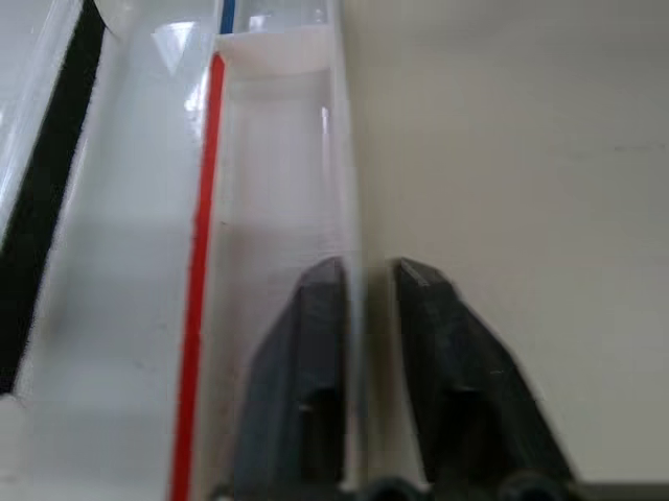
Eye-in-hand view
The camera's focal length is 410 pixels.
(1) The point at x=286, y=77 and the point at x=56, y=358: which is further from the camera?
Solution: point at x=286, y=77
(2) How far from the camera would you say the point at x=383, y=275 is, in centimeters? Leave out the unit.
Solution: 10.3
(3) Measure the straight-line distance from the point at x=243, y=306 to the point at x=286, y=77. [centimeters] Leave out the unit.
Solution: 7.3
